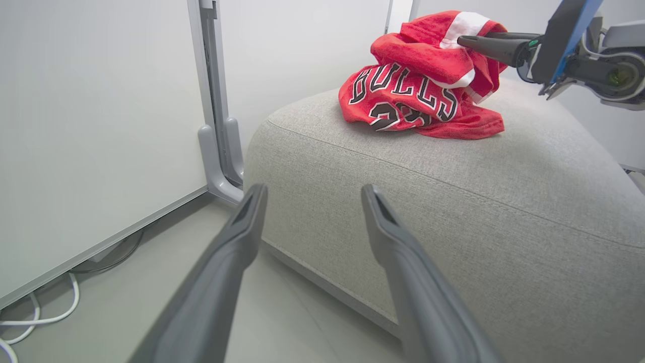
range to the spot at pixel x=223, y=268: 70 millimeters.
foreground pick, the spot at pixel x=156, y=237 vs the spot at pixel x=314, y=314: The spot at pixel x=314, y=314.
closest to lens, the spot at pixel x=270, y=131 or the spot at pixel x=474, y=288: The spot at pixel x=474, y=288.
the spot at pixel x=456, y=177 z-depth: 269 millimeters.
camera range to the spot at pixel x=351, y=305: 423 millimeters.
